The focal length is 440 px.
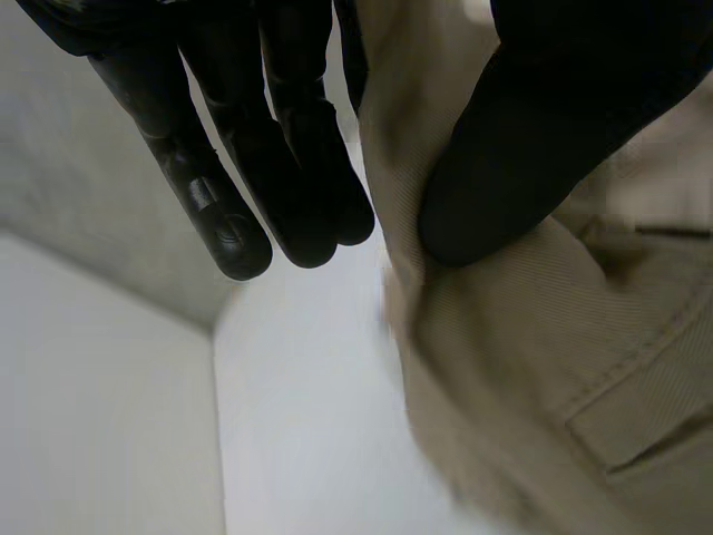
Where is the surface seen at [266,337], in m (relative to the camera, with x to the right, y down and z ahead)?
(-0.112, 0.081, 0.540)

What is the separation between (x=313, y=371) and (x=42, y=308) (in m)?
0.335

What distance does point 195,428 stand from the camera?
0.493 meters

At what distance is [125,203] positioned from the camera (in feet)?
2.033

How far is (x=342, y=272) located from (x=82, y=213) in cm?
39.4

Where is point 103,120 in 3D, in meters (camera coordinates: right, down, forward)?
(-0.337, -0.199, 0.574)

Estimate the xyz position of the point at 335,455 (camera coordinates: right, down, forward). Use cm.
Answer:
(-1.7, 14.6, 34.6)

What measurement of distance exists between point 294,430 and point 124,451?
0.164m

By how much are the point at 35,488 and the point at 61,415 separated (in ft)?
0.258

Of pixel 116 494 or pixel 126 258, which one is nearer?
pixel 116 494

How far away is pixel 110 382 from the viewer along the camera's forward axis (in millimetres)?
472

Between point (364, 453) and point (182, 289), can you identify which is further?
point (182, 289)

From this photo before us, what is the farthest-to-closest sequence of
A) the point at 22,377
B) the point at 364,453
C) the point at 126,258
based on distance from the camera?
1. the point at 126,258
2. the point at 22,377
3. the point at 364,453

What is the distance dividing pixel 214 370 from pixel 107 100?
386 mm

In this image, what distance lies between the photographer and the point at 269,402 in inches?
18.03

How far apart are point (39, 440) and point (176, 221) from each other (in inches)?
14.10

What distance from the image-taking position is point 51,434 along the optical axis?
0.380 metres

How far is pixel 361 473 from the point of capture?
317 mm

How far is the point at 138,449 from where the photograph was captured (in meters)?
0.421

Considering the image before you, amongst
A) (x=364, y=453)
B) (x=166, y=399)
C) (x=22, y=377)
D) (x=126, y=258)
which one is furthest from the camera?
(x=126, y=258)

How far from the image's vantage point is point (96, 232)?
62.1cm

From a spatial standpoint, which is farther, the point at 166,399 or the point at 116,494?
the point at 166,399

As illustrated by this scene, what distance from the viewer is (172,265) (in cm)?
67.3
